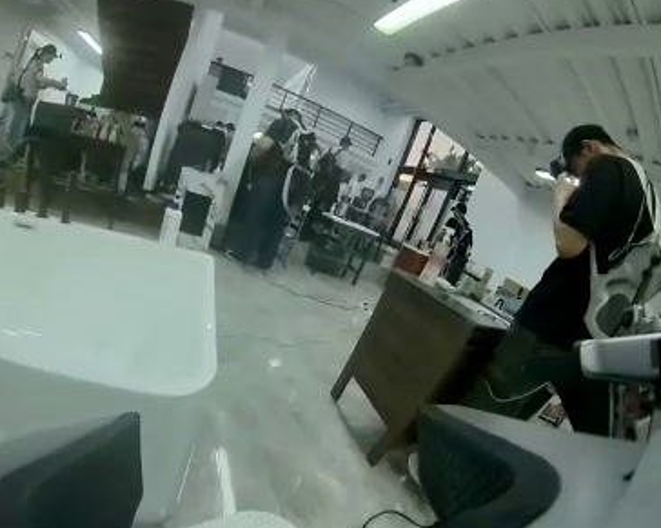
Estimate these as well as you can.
Prompt: The point at [329, 251] to the point at [146, 84], how far? Report lengths in cm.
Response: I get 349 centimetres.

Prompt: What's the depth of the point at [267, 167] in this frame? Report lengths in cm.
Response: I'd estimate 236 centimetres.

Prompt: What distance separates the point at [296, 396] from the camera? Report lengths in cm.
Response: Approximately 123 centimetres.

Prompt: Of the point at [187, 405] and the point at [227, 229], which is a longer way from the camera?
Response: The point at [227, 229], I'd say.

Prompt: Estimate how far the point at [187, 405] lies from the point at [227, 229] in the physical scene. Report lengths in cm.
Response: Roughly 279 centimetres in a straight line.

Prompt: Find the distance between the point at [215, 443] and the camera. Report lengths in cm.
Response: 79 centimetres from the camera.

Prompt: So how far away from us is the point at [329, 251] in this picture? Report lengths in cm.
Response: Looks like 385 centimetres.

Prompt: Estimate the distance between the camera and the point at [146, 84]. Report lengths in cm.
Response: 285 centimetres or so.

